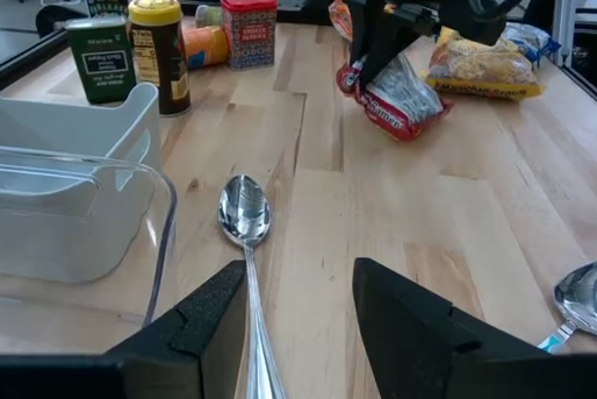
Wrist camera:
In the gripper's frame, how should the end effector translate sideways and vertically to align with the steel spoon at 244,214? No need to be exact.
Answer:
3 centimeters left / 4 centimeters down.
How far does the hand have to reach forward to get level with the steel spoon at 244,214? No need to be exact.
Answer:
16 centimeters.
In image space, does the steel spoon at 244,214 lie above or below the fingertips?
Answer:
Above.
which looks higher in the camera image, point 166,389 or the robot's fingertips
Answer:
The robot's fingertips.
